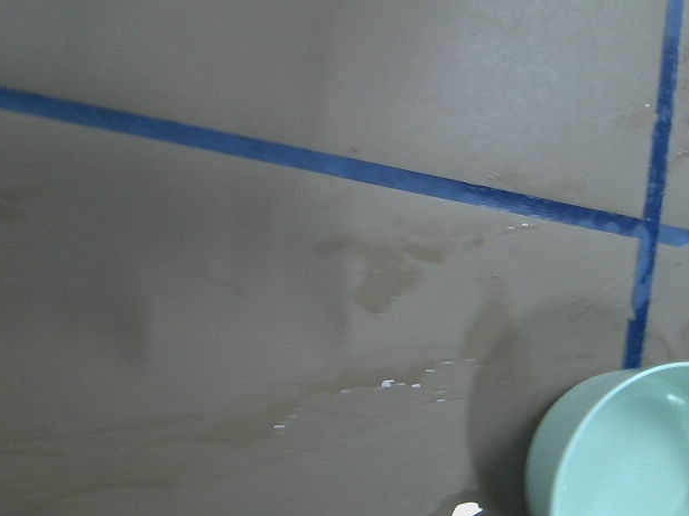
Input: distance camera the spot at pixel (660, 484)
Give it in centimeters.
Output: It's roughly 24.9 cm from the lens.
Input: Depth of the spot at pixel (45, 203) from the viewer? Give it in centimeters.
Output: 22.5 cm or so.
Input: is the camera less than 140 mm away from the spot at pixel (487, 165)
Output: No
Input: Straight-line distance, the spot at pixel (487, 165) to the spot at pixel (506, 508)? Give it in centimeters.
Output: Around 16.4 cm.
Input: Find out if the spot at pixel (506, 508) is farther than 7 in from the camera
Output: Yes
